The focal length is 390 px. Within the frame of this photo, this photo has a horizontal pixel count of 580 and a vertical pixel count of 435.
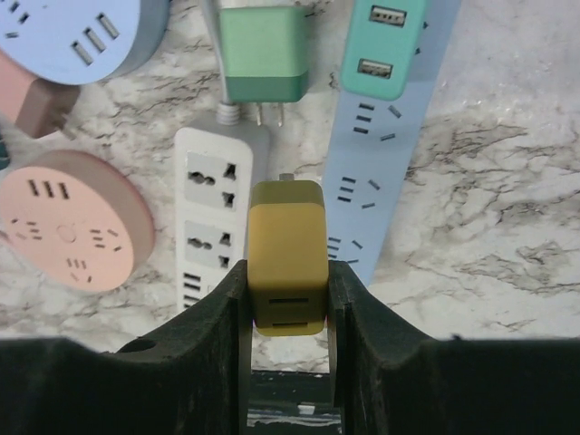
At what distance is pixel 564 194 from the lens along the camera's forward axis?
22.1 cm

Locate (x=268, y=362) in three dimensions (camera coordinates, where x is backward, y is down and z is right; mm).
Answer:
(-361, 134, -19)

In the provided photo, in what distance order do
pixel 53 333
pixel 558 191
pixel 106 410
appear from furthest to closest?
pixel 53 333, pixel 558 191, pixel 106 410

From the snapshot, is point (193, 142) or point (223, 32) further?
point (193, 142)

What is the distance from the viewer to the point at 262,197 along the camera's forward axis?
0.139 metres

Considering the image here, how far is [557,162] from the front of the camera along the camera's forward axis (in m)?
0.213

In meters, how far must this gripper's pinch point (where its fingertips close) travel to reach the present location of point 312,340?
0.202

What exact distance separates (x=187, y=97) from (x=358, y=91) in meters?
0.135

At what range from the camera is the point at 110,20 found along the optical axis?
0.206 metres

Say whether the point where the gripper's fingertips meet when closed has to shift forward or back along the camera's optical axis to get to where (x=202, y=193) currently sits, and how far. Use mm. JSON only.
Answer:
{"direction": "forward", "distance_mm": 96}

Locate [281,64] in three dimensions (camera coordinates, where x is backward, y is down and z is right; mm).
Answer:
(-198, -76, -4)

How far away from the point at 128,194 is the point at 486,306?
0.880 ft

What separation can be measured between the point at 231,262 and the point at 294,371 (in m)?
0.149

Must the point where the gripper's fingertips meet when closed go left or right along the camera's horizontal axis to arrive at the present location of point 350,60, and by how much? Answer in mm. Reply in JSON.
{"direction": "right", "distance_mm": 21}

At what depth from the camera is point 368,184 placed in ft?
0.714

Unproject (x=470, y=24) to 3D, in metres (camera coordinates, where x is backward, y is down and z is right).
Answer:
(-0.191, -0.097, 0.091)

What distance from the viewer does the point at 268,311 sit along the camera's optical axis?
5.05 inches

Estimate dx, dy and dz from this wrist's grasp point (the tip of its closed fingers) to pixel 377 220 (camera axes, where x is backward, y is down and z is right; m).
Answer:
(-0.078, -0.017, 0.050)

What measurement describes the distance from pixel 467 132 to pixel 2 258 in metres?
0.406

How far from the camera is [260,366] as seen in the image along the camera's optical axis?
366 millimetres

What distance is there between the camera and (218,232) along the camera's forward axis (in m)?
0.257

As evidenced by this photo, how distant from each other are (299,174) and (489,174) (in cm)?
11.6

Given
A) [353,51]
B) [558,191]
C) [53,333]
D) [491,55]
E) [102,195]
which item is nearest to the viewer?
[353,51]

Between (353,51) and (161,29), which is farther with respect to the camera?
(161,29)

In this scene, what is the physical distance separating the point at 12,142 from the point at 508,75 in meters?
0.335

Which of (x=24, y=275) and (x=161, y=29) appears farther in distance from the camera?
(x=24, y=275)

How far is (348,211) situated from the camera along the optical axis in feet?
0.753
